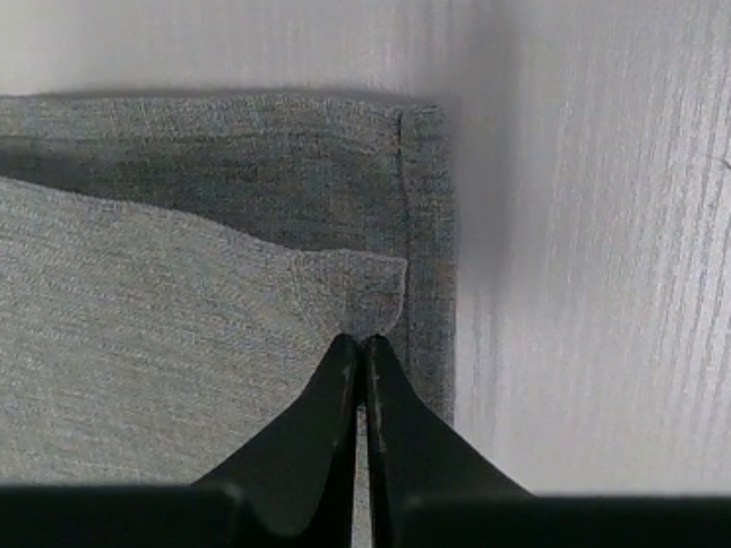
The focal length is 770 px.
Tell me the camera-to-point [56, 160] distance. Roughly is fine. It's roughly 19 centimeters from the lens.
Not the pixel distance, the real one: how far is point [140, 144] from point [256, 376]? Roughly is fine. Somewhere around 6 centimeters.
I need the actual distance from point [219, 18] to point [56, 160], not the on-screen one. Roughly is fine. Roughly 6 centimeters in a straight line.
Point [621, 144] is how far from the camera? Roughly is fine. That's 16 centimeters.
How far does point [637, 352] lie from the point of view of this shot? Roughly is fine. Estimated at 17 centimeters.
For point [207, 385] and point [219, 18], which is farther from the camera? It would be point [207, 385].
